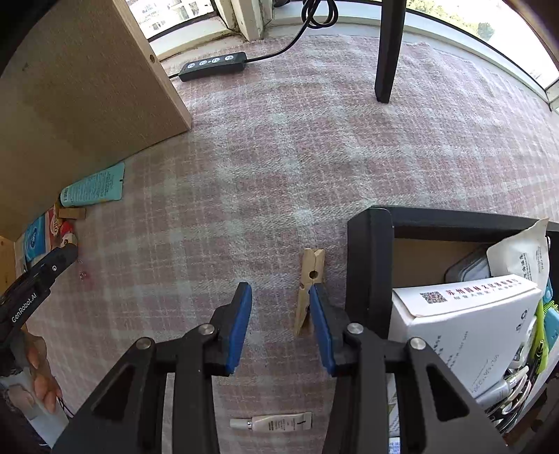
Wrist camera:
How far away does the pink-and-white checked cloth at [279, 168] sit from the point where this was shot (millimeters)? No need to be exact. Leave out the unit.
147

camera to the point at [313, 152] distance pls
(Unit: millimeters) No need to be exact. Leave out the unit.
147

Find the distance between the black button controller at [213, 65] and the camera. (Unit: millimeters) No need to be exact. Leave out the unit.
153

